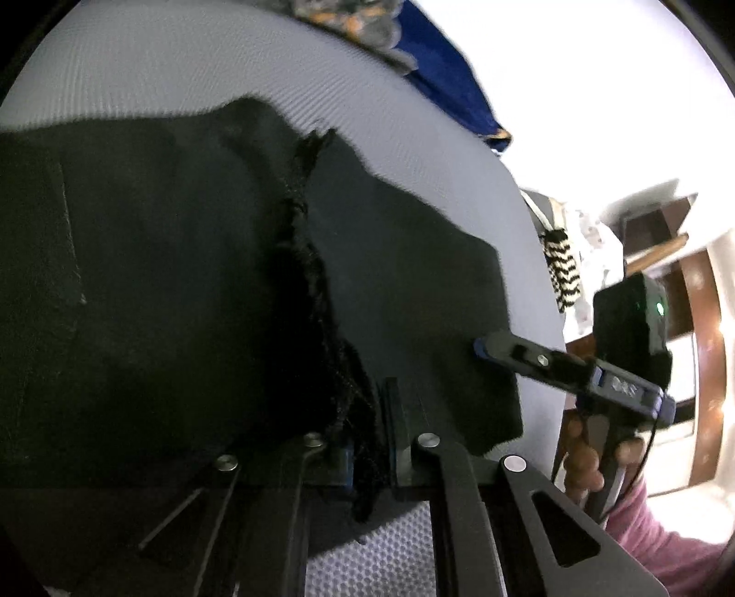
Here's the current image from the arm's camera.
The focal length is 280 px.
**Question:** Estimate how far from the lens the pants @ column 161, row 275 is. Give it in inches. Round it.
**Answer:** About 3 in.

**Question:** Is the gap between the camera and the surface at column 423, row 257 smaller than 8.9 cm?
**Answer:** No.

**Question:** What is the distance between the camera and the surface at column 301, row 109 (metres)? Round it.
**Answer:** Depth: 0.18 m.

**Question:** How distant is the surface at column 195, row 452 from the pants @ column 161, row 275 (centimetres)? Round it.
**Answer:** That's roughly 7 cm.

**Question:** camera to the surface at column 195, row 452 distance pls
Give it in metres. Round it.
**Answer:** The surface at column 195, row 452 sits about 0.08 m away.

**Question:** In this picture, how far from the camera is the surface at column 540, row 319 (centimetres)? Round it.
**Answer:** The surface at column 540, row 319 sits about 46 cm away.

